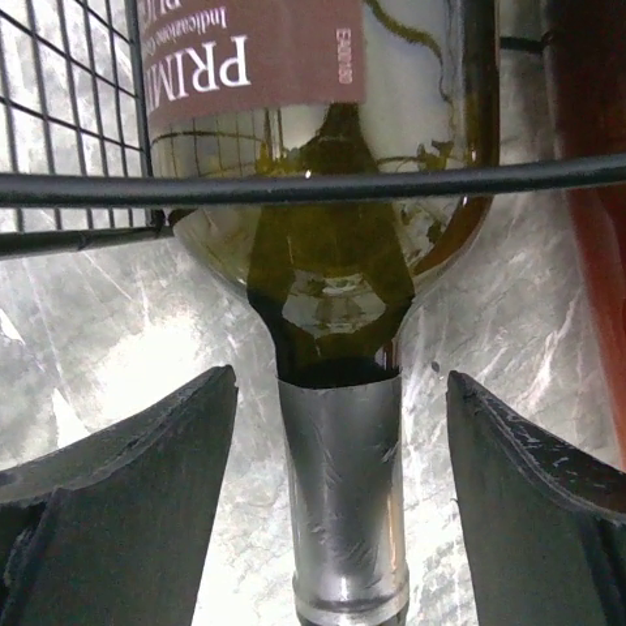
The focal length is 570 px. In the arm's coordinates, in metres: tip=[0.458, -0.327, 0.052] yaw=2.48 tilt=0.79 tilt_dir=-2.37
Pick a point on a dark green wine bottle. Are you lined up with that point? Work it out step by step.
Dark green wine bottle: pixel (334, 260)
Going straight down, the gripper lands at: (340, 382)
Offset right in the picture ≈ -0.005 m
Offset up in the picture ≈ 0.032 m
Picture right, in the arm's axes = (cos(yaw), sin(yaw)) = (cos(2.48), sin(2.48)) = (-0.789, 0.614)
Picture up, in the arm's axes = (-sin(yaw), cos(yaw)) = (-0.614, -0.789)
Move = offset right × picture right + offset up × picture up = -0.005 × (-0.789, 0.614) + 0.032 × (-0.614, -0.789) = (-0.016, -0.028) m
Goal = tip + move = (0.458, -0.327) + (-0.016, -0.028) = (0.442, -0.355) m
Length of the move = √((-0.016)² + (-0.028)²) = 0.032 m
Lined up (within 0.02 m)? 0.032 ≥ 0.02, so no
